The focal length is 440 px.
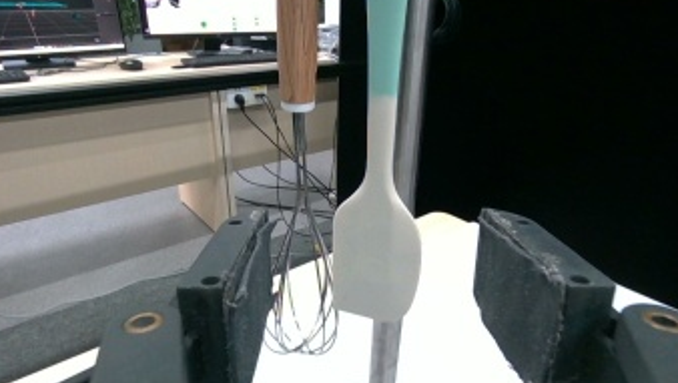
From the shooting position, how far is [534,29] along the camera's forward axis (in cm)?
118.3

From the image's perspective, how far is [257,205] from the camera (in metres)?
2.149

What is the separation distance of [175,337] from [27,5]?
1816 mm

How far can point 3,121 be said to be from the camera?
122.4 cm

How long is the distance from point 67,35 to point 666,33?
1.787m

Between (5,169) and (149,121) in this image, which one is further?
(149,121)

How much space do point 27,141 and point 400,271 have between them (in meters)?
1.456

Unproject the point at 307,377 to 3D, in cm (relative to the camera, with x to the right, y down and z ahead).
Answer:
(-2.9, 17.3, 39.5)

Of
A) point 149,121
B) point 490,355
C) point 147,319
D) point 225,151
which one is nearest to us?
point 147,319

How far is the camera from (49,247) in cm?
180.5

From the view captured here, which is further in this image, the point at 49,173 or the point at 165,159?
the point at 165,159

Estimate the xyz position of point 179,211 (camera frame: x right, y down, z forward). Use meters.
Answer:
(-0.790, 0.100, 2.143)

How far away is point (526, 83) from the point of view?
1.234 meters

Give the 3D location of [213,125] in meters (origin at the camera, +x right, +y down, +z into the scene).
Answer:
(-0.465, -0.244, 1.617)

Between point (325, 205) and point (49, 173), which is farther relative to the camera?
point (325, 205)

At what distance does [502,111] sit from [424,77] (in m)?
1.210

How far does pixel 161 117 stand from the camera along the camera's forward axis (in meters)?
1.496

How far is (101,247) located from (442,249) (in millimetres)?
1668

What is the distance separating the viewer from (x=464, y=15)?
4.350 feet

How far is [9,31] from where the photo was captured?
4.710 feet

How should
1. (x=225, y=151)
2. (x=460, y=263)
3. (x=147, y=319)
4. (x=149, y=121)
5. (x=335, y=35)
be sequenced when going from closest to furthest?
(x=147, y=319) → (x=460, y=263) → (x=149, y=121) → (x=225, y=151) → (x=335, y=35)

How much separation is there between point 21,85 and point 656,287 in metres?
1.764

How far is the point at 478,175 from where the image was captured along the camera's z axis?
142.6cm
